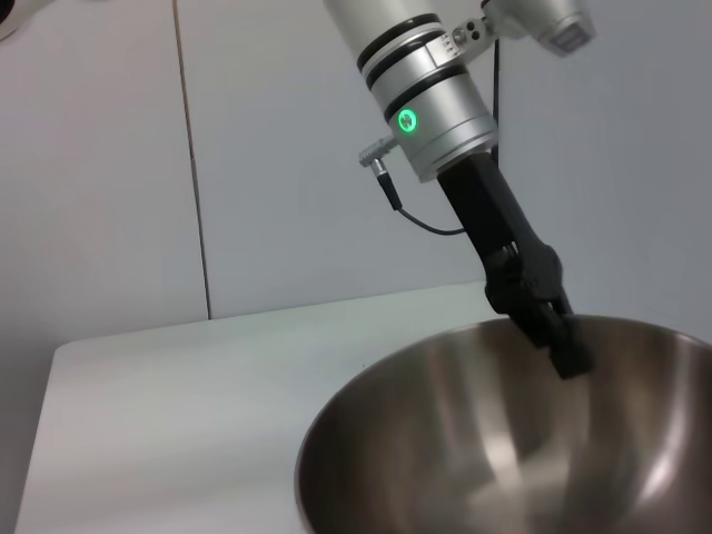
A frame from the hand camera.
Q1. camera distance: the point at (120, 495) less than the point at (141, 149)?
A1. Yes

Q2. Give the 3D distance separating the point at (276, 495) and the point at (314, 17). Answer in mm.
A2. About 556 millimetres

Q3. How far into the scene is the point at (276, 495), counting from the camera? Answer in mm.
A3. About 497 millimetres

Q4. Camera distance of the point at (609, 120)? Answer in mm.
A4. About 725 millimetres

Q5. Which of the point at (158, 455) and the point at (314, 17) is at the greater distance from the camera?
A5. The point at (314, 17)

